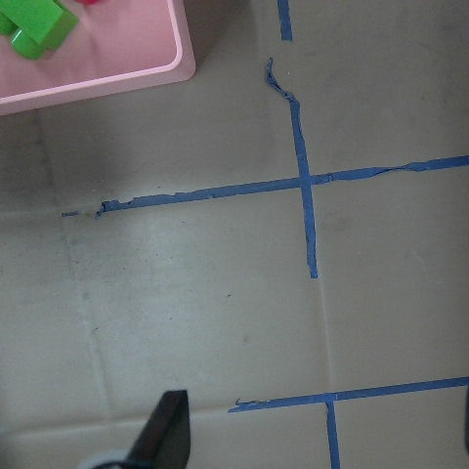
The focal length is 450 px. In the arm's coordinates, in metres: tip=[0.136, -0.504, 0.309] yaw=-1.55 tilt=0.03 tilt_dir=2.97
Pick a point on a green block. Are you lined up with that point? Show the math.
Green block: pixel (40, 24)
Where the gripper would land: (305, 252)
Gap right in the image ≈ -0.232 m
Gap up in the image ≈ 0.215 m
Image right, in the arm's axes = (cos(yaw), sin(yaw)) = (cos(-1.55), sin(-1.55)) = (0.021, -1.000)
Image up, in the arm's axes = (-sin(yaw), cos(yaw)) = (1.000, 0.021)
Move = gap right · image right + gap up · image up = -0.232 · (0.021, -1.000) + 0.215 · (1.000, 0.021) = (0.210, 0.237) m
Goal = tip + move = (0.136, -0.504) + (0.210, 0.237) = (0.346, -0.267) m
Length of the move = √(0.210² + 0.237²) = 0.317 m
Lined up (within 0.02 m)? 0.317 ≥ 0.02, so no
